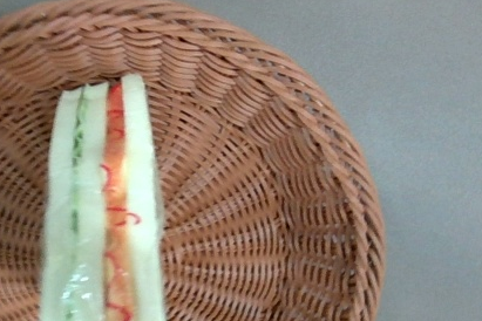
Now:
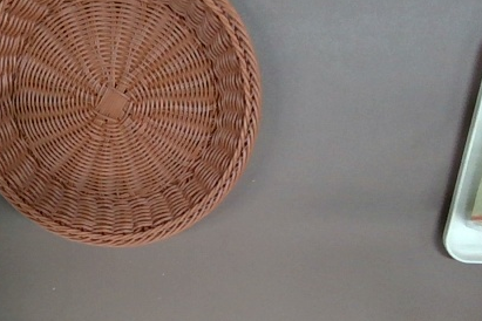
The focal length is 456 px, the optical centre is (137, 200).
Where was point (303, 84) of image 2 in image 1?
out of view
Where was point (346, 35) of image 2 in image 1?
[477, 281]
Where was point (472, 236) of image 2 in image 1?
out of view
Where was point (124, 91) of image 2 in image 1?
hidden
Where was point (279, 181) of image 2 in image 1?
out of view
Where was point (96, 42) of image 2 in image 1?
hidden
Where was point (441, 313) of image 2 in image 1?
out of view
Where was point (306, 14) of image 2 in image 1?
[438, 234]
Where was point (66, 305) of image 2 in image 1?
out of view
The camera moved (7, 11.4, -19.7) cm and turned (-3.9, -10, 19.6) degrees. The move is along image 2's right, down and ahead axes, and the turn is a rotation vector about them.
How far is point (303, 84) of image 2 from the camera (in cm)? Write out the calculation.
Match in image 1: out of view, so can't triangulate
Depth ≈ 47.8 cm
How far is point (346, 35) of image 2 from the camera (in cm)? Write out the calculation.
Match in image 1: (477, 281)
Lens distortion: small
With the camera's turn undone = (477, 281) rotated by (3.9, 10, -19.6) degrees = (623, 108)
Parallax in x = 623 - 346 = 277 px
Pixels from centre = 623 - 137 = 486 px
Depth = (focal length × move right - pixels from centre × move ahead) / parallax = (456 × 7 - 486 × (-19.7)) / 277 = (3192 - (-9574.2)) / 277 = 12766.2 / 277 = 46.1 cm
